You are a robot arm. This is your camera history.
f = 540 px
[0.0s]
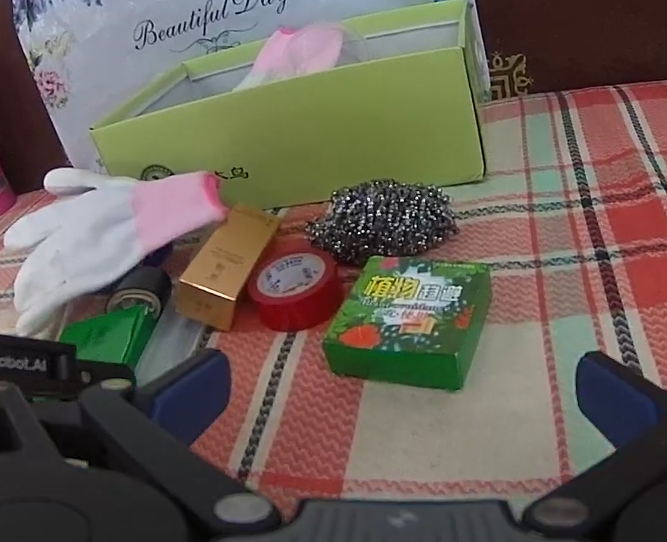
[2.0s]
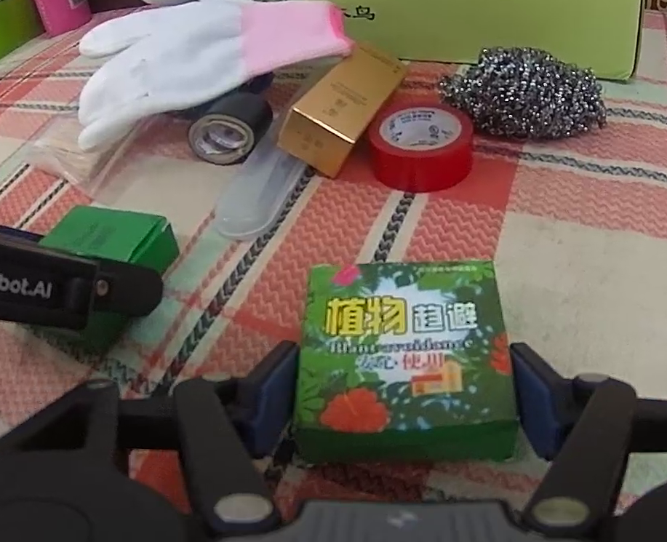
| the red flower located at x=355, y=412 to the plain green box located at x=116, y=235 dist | 138 millimetres |
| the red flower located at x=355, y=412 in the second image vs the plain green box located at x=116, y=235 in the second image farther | the plain green box |
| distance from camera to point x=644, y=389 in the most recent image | 147 millimetres |
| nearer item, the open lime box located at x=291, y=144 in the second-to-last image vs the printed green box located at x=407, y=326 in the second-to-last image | the printed green box |
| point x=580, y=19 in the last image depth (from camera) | 246 millimetres |
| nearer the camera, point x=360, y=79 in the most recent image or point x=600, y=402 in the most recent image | point x=600, y=402 in the most recent image |
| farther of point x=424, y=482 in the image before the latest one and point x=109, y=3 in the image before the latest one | point x=109, y=3 in the image before the latest one |
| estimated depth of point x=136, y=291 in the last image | 179 millimetres |
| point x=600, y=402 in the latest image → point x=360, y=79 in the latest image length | 204 millimetres |
